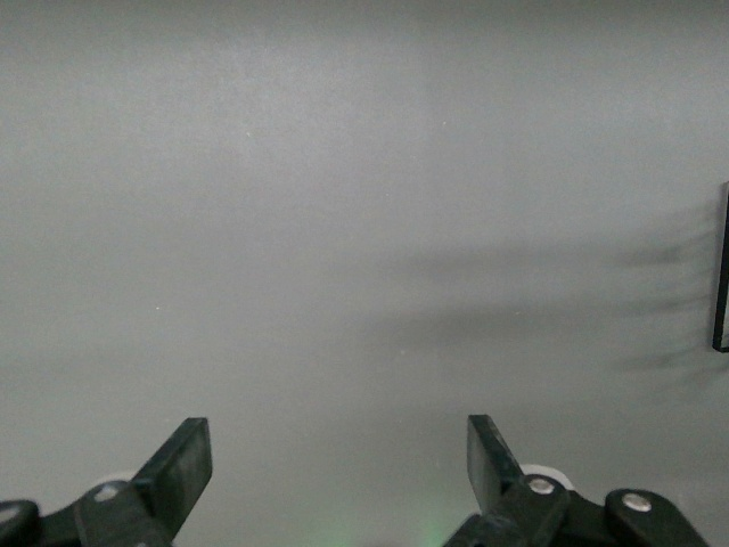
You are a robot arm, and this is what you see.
Operator: Say the depth of the point at (x=643, y=202).
Robot: Approx. 53.9 cm
Operator: Looking at this photo, is the point at (x=263, y=214) or the point at (x=452, y=503) farther from where the picture was taken?
Robot: The point at (x=452, y=503)
Operator: Give the range difference of the point at (x=190, y=531) relative to the point at (x=416, y=187).
Robot: Approx. 13.0 cm
Operator: which one is more distant the point at (x=694, y=398) or the point at (x=272, y=130)
Robot: The point at (x=694, y=398)
